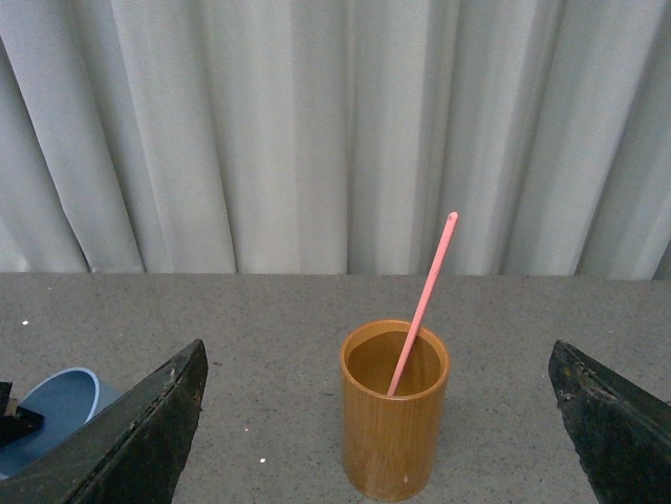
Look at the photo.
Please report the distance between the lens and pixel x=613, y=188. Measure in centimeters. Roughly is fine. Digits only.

60

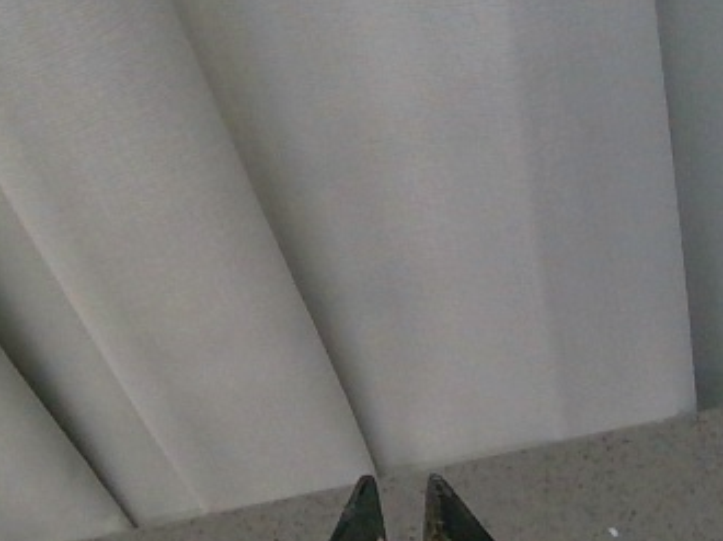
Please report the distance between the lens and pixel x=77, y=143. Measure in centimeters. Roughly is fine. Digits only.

31

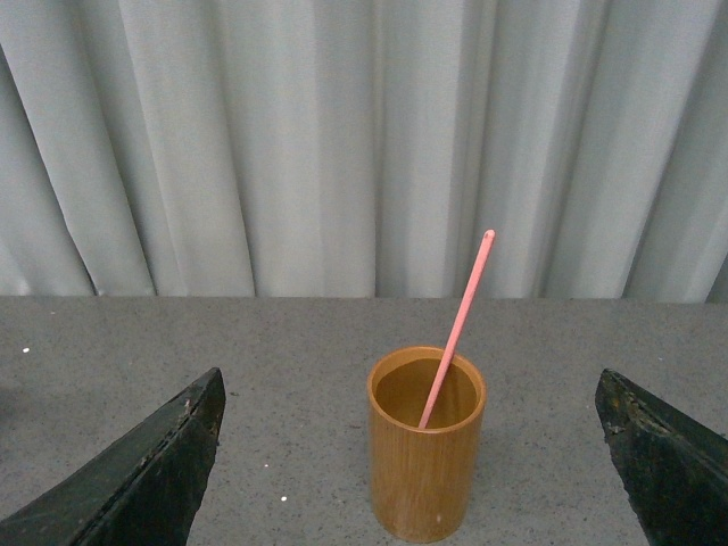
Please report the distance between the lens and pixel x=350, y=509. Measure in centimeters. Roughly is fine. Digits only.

37

